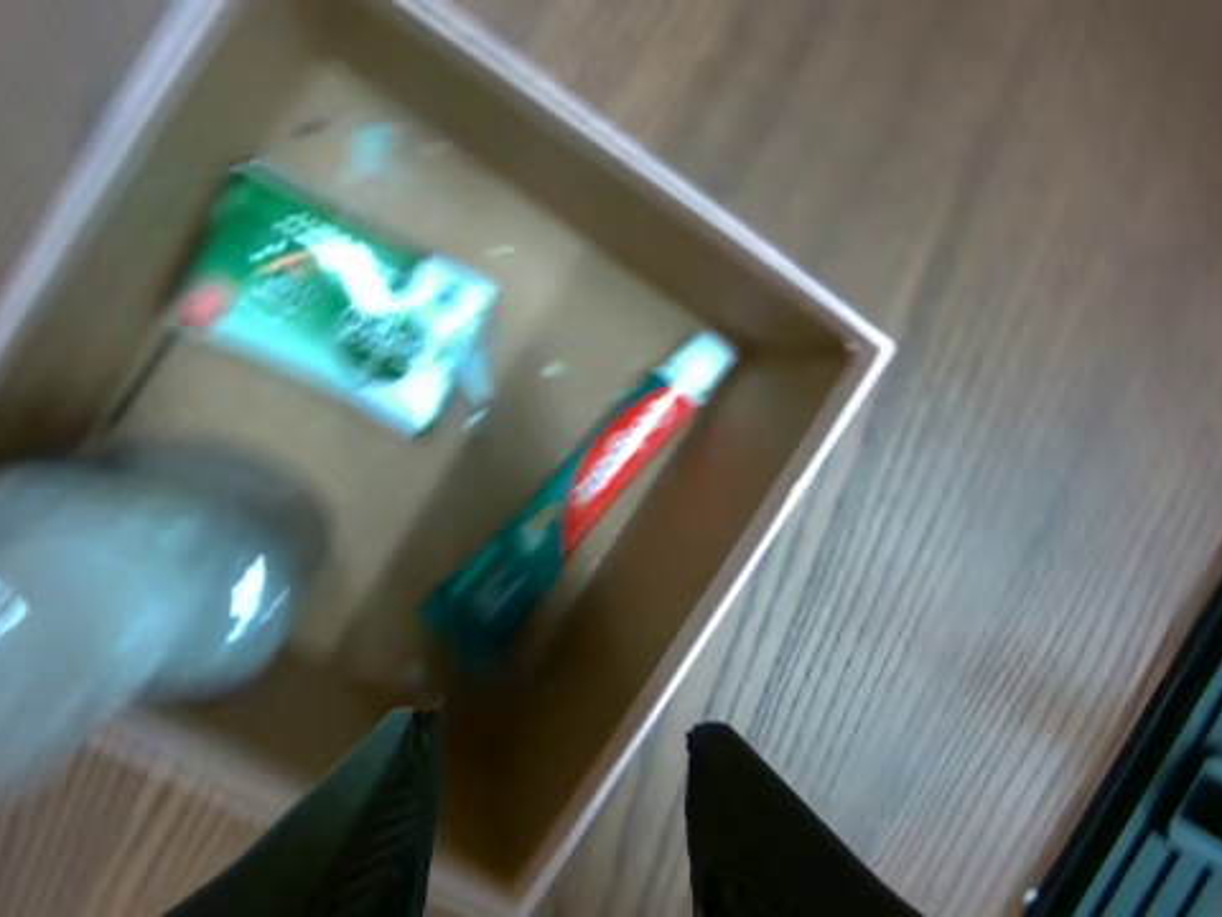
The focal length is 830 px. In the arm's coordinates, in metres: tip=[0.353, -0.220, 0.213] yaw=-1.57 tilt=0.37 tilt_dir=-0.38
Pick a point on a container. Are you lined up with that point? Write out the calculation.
Container: at (370, 92)
Spot straight below the gripper: (472, 484)
Gap right in the picture ≈ -0.036 m
Gap up in the picture ≈ 0.135 m
Picture right, in the arm's axes = (cos(yaw), sin(yaw)) = (cos(-1.57), sin(-1.57)) = (0.001, -1.000)
Picture up, in the arm's axes = (-sin(yaw), cos(yaw)) = (1.000, 0.001)
Move = gap right × picture right + gap up × picture up = -0.036 × (0.001, -1.000) + 0.135 × (1.000, 0.001) = (0.135, 0.036) m
Goal = tip + move = (0.353, -0.220) + (0.135, 0.036) = (0.488, -0.184) m
Length of the move = √(0.135² + 0.036²) = 0.140 m
Lined up (within 0.02 m)? 0.140 ≥ 0.02, so no
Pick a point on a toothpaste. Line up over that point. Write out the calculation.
Toothpaste: at (484, 599)
Spot straight below the gripper: (472, 484)
Gap right in the picture ≈ 0.004 m
Gap up in the picture ≈ -0.042 m
Picture right, in the arm's axes = (cos(yaw), sin(yaw)) = (cos(-1.57), sin(-1.57)) = (0.001, -1.000)
Picture up, in the arm's axes = (-sin(yaw), cos(yaw)) = (1.000, 0.001)
Move = gap right × picture right + gap up × picture up = 0.004 × (0.001, -1.000) + (-0.042) × (1.000, 0.001) = (-0.042, -0.004) m
Goal = tip + move = (0.353, -0.220) + (-0.042, -0.004) = (0.311, -0.224) m
Length of the move = √((-0.042)² + (-0.004)²) = 0.042 m
Lined up already (within 0.02 m)? 0.042 ≥ 0.02, so no
